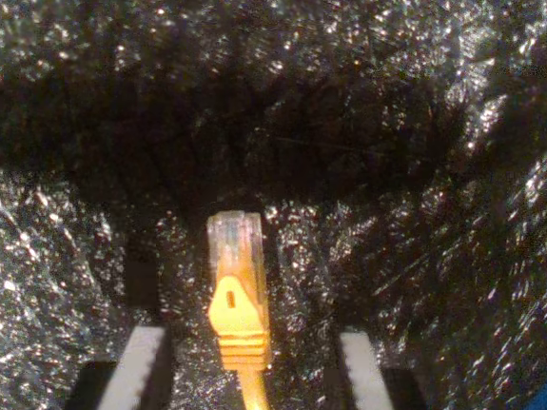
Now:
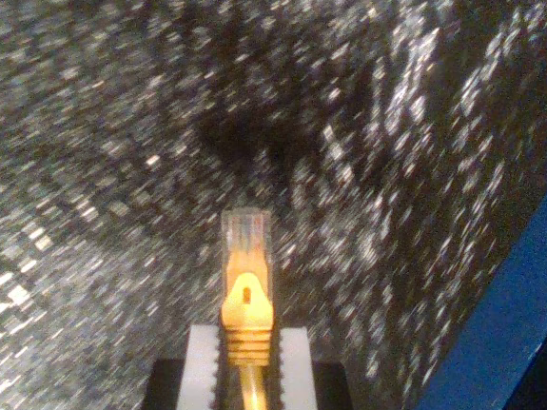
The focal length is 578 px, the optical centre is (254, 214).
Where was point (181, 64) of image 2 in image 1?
[148, 117]
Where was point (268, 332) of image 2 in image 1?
moved
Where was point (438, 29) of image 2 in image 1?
[504, 98]
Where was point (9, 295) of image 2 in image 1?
out of view
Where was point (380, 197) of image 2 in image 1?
[401, 302]
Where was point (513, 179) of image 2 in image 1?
out of view
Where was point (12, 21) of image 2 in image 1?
out of view
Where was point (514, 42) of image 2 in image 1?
out of view
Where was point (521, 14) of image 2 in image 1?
out of view
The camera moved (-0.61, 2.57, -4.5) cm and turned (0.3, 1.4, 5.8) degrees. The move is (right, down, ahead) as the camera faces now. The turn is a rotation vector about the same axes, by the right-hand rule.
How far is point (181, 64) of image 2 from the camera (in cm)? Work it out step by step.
Match in image 1: (148, 117)
Lens distortion: small
Without the rotation = (148, 117) rotated by (-0.3, -1.4, -5.8) degrees = (124, 132)
Shift in y = 132 - 64 = 68 px
Pixels from centre = 132 - 214 = -82 px
Depth = (focal length * move down - pixels from centre * move ahead) / shift = (578 * 2.57 - (-82) * (-4.5)) / 68 = (1485.46 - 369) / 68 = 1116.46 / 68 = 16.4 cm
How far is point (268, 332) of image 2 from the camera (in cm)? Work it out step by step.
Match in image 1: it moved, so can't triangulate
Depth ~ 13.6 cm
